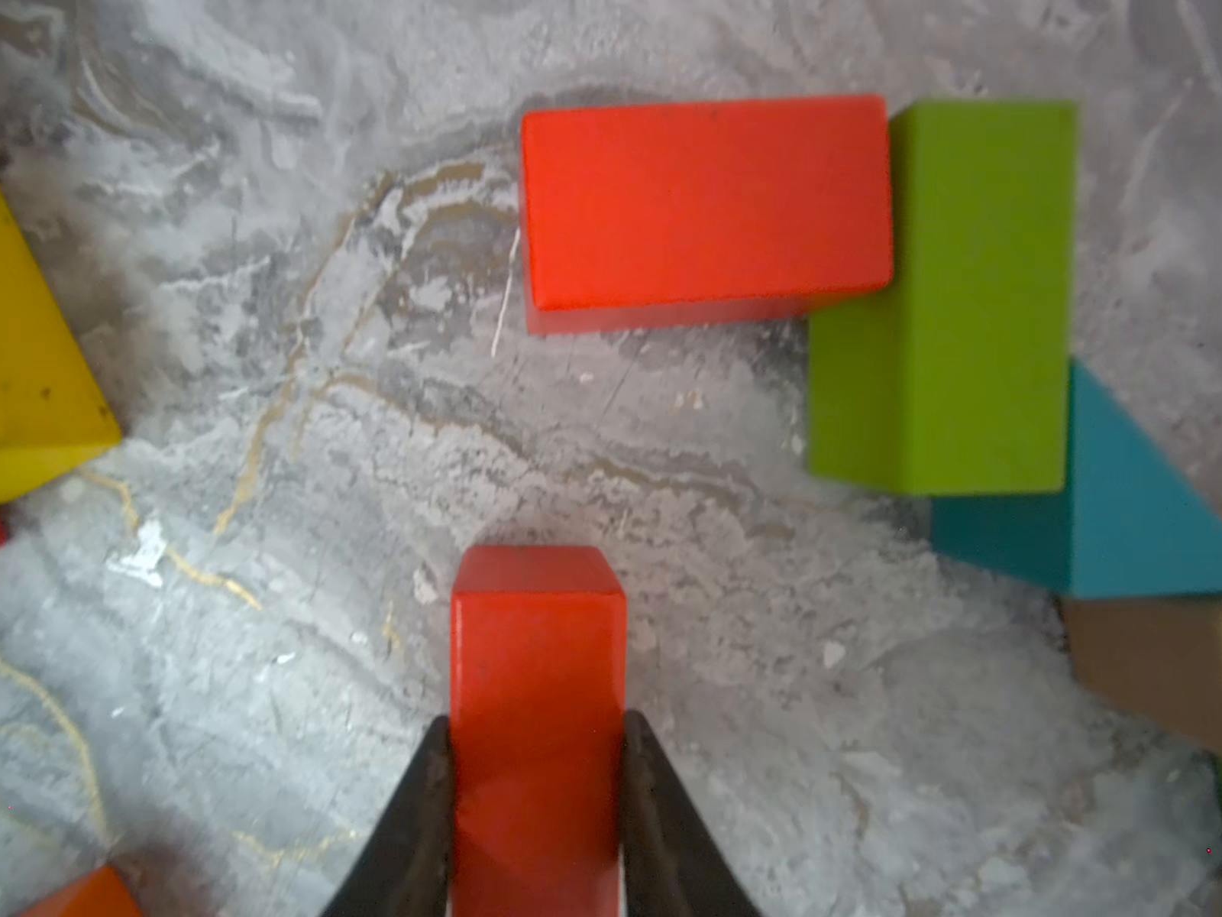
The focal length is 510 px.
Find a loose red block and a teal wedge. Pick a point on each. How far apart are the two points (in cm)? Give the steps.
Loose red block: at (700, 207), depth ~ 8.2 cm
Teal wedge: at (1123, 516), depth ~ 8.9 cm
Gap in the image plane ~ 8.9 cm
Depth gap = 8.9 - 8.2 = 0.7 cm
Total distance = sqrt(gap in the image plane**2 + depth gap**2) = sqrt(8.9**2 + 0.7**2) = 8.9 cm
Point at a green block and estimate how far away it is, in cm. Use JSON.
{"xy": [949, 318], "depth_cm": 8.5}
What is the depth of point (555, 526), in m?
0.11
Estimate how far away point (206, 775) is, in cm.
11.4
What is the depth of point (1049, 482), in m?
0.09
